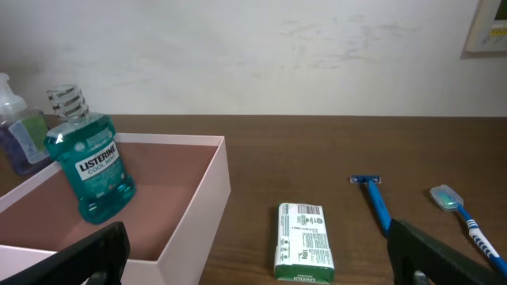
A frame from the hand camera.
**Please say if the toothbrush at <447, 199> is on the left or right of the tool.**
The toothbrush at <447, 199> lies to the gripper's right.

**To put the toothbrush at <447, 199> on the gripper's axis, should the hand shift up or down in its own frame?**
To aim directly at the toothbrush at <447, 199>, the end effector must shift, in its own frame, down.

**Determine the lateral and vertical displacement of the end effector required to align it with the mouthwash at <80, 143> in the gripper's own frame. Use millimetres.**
The alignment correction needed for the mouthwash at <80, 143> in gripper coordinates is 192 millimetres left and 49 millimetres down.

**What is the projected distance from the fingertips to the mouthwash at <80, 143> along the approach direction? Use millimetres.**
The gripper's remaining advance to be level with the mouthwash at <80, 143> is 185 millimetres.

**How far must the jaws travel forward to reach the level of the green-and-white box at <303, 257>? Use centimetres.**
The green-and-white box at <303, 257> lies ahead of the gripper tips, along the gripper axis, by 10.7 centimetres.

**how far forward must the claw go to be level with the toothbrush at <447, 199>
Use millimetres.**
Depth-wise, along the approach, the toothbrush at <447, 199> lies in front of the fingers by 198 millimetres.

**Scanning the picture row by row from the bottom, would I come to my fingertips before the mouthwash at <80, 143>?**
Yes.

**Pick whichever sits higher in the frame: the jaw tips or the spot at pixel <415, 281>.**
In the frame, the jaw tips appear higher than the spot at pixel <415, 281>.

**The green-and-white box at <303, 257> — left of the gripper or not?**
No.

